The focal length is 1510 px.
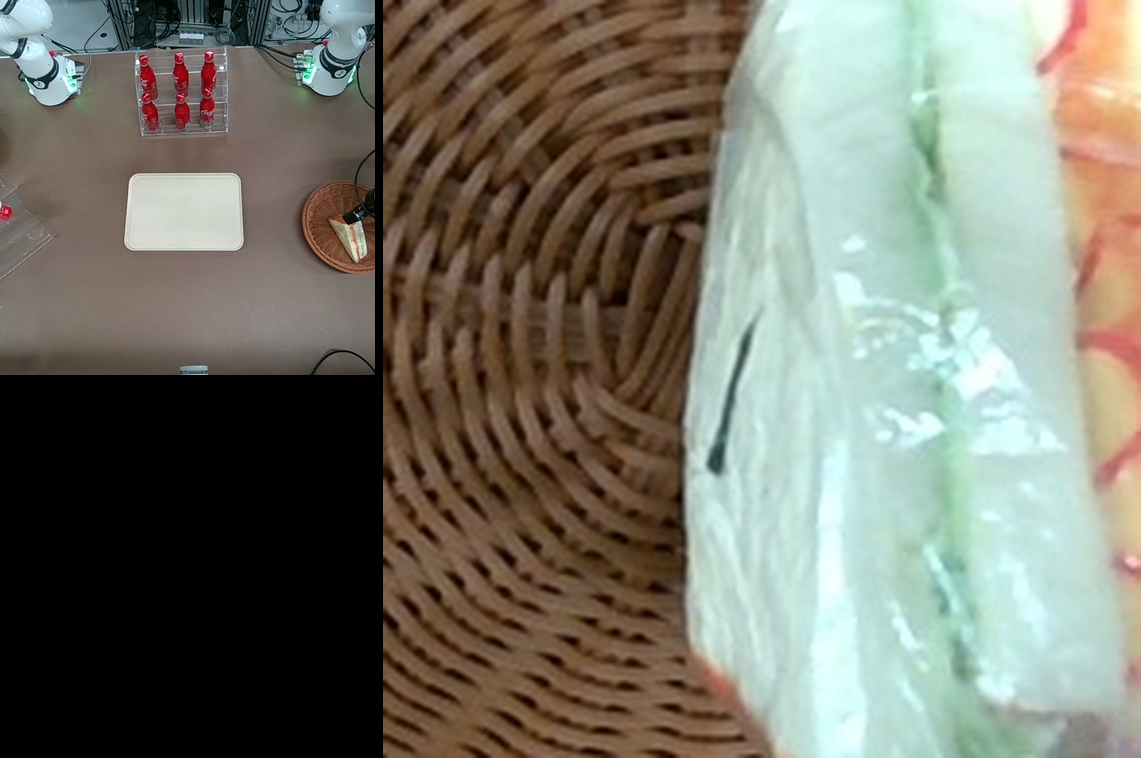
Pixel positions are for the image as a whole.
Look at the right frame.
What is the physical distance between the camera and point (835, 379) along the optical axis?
0.464 ft

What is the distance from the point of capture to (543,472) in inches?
9.67

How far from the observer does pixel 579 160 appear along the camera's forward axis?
231 millimetres

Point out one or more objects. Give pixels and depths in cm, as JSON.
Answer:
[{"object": "wrapped sandwich", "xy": [1022, 250], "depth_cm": 14.3}]

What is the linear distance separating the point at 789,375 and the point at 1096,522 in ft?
0.108

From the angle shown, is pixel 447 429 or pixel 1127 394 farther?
pixel 447 429

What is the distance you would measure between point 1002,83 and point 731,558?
5.6 centimetres

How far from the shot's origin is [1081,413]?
0.452 ft

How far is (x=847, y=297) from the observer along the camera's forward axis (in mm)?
143

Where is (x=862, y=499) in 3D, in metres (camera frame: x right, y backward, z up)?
(0.009, -0.138, -0.011)

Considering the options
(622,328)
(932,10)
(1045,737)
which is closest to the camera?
(1045,737)

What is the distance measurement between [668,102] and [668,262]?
0.99 inches

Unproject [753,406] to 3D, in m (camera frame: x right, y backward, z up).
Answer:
(-0.001, -0.156, -0.003)

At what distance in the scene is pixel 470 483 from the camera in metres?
0.246

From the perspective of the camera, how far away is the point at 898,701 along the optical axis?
0.133 metres

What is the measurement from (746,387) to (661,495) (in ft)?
0.299

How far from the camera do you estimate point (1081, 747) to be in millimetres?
131
